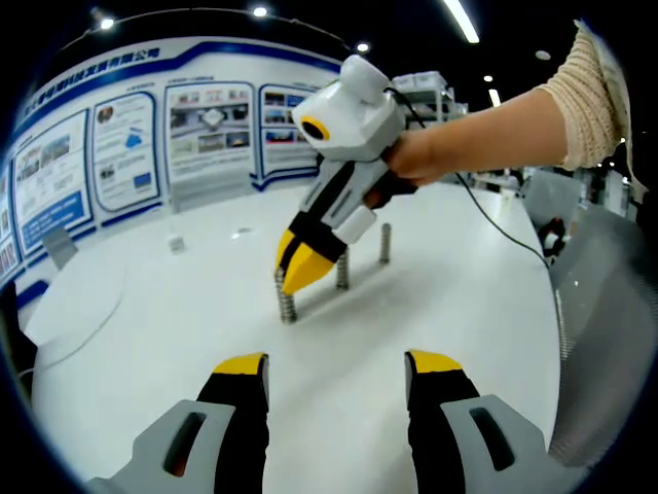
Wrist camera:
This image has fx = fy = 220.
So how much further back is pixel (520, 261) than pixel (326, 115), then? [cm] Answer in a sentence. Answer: Pixel (520, 261) sits deeper in the scene than pixel (326, 115), by 16.3 cm.
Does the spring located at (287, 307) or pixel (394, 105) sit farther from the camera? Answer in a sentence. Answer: From the camera's viewpoint, the farther of the spring located at (287, 307) and pixel (394, 105) is the spring located at (287, 307).
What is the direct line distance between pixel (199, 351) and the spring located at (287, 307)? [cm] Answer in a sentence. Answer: The actual distance between pixel (199, 351) and the spring located at (287, 307) is close to 9.9 cm.
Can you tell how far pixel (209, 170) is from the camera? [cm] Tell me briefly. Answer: Pixel (209, 170) has a depth from the camera of 172.7 cm.
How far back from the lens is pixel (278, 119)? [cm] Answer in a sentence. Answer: The distance between the camera and pixel (278, 119) comes out to 202.7 cm.
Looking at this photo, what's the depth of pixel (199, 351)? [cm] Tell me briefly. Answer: The depth at pixel (199, 351) is 16.1 cm.
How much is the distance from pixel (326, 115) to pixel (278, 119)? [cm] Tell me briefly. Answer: As the crow flies, pixel (326, 115) to pixel (278, 119) is 240.8 cm.
